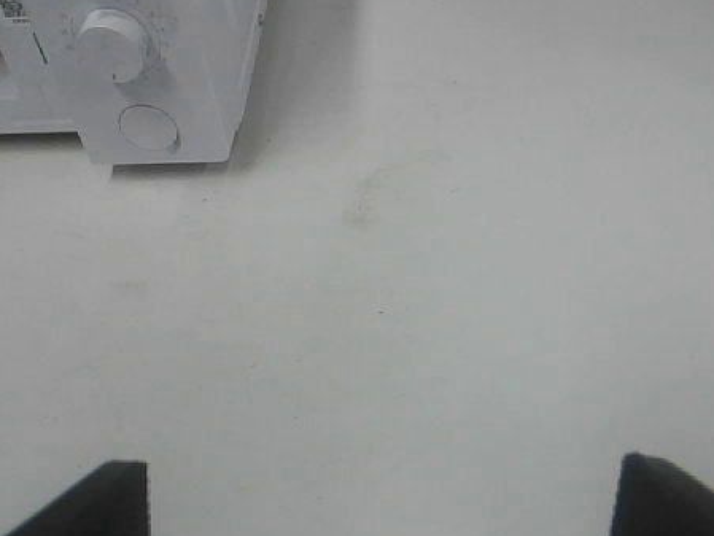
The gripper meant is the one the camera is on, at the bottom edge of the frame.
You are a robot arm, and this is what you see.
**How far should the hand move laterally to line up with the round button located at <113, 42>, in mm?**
left: 136

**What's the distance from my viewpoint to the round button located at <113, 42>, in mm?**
431

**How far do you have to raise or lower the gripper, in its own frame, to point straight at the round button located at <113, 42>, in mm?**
up: 53

